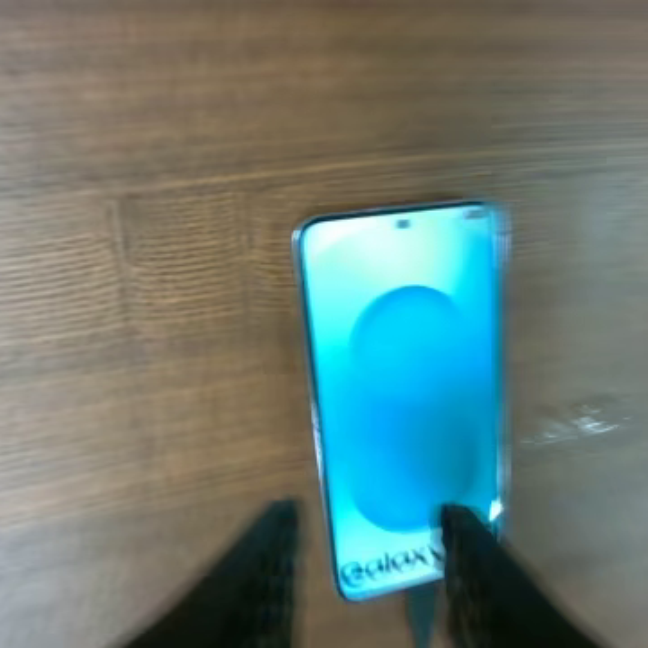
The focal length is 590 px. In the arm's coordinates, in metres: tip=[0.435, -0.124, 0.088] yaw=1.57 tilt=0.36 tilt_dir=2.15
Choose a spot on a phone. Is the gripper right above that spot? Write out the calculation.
Phone: pixel (398, 267)
Where the gripper would land: (278, 346)
Error right in the picture ≈ 0.039 m
Error up in the picture ≈ 0.026 m
Picture right, in the arm's axes = (cos(yaw), sin(yaw)) = (cos(1.57), sin(1.57)) = (0.001, 1.000)
Picture up, in the arm's axes = (-sin(yaw), cos(yaw)) = (-1.000, 0.001)
Move = error right × picture right + error up × picture up = 0.039 × (0.001, 1.000) + 0.026 × (-1.000, 0.001) = (-0.026, 0.039) m
Goal = tip + move = (0.435, -0.124) + (-0.026, 0.039) = (0.409, -0.085) m
Distance to move = √((-0.026)² + 0.039²) = 0.047 m
Lined up (within 0.02 m)? 0.047 ≥ 0.02, so no
